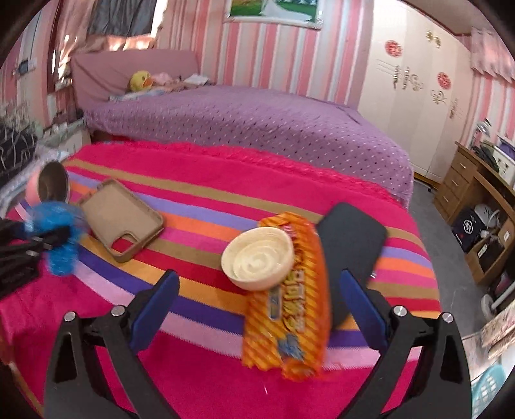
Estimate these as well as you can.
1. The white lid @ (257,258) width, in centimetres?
The white lid @ (257,258): about 6.0 cm.
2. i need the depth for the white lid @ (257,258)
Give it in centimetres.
The white lid @ (257,258) sits about 16.0 cm away.
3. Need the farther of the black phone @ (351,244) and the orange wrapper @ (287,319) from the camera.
The black phone is the farther one.
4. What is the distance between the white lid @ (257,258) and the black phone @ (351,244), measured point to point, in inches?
Just about 4.1 in.
